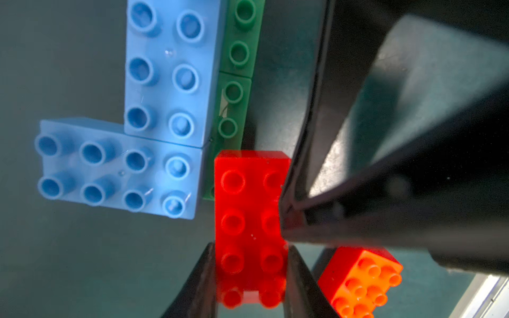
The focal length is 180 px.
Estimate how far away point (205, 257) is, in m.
0.073
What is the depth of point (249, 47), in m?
0.084
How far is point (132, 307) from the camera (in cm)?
13.6
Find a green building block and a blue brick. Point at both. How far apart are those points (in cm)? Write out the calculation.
Green building block: at (244, 14), depth ≈ 8.2 cm
Blue brick: at (108, 168), depth ≈ 7.2 cm
Gap in the image plane ≈ 8.5 cm
Depth gap = 8.2 - 7.2 = 1.0 cm
Straight-line distance = sqrt(gap in the image plane^2 + depth gap^2) = sqrt(8.5^2 + 1.0^2) = 8.6 cm
